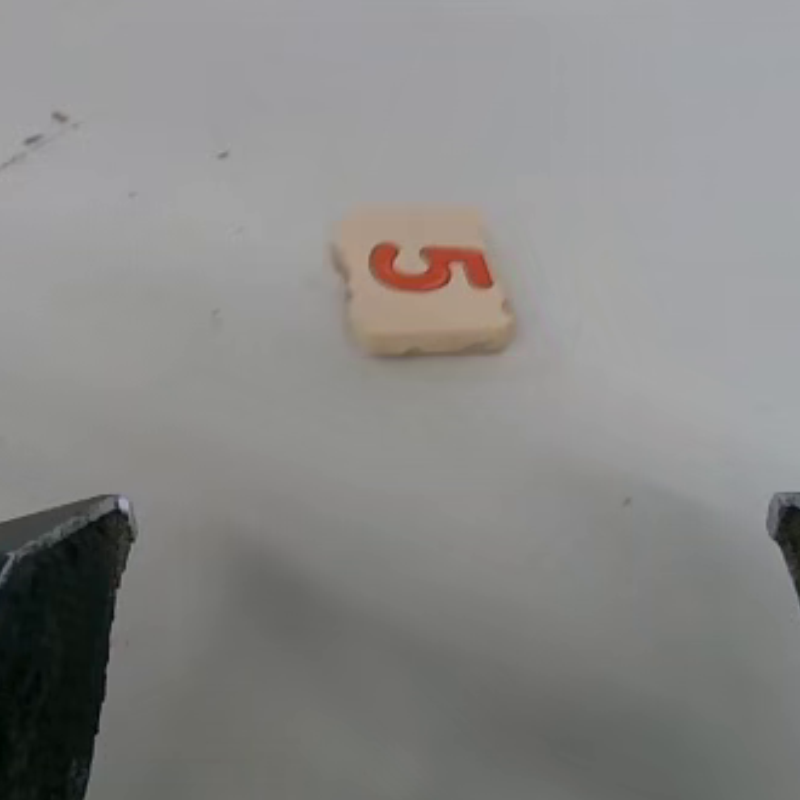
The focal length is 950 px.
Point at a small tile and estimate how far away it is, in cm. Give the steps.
Location: (423, 292)
Endpoints: (347, 284), (495, 276)
Apparent size = sqrt((495 - 347)^2 + (284 - 276)^2) = 148 px
Actual size ≈ 2.6 cm
Depth = focal length * actual size / apparent size = 950 * 2.6 / 148 = 16.7 cm
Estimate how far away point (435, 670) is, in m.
0.122
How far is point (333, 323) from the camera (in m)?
0.162
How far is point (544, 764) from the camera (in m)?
0.113
